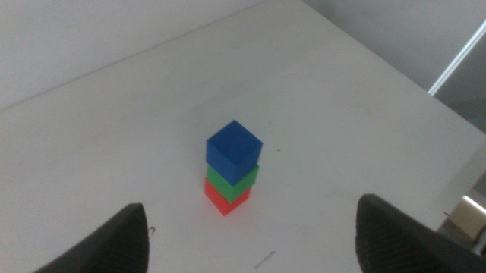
From the tips of the fingers, how far forward along the approach axis is the blue cube at x=233, y=148?
Answer: ~28.2cm
Am I, at my fingertips, closer than 19cm to the green cube at x=230, y=190?
Answer: nope
In image terms, is the blue cube at x=233, y=148 left of the end effector?
Answer: yep
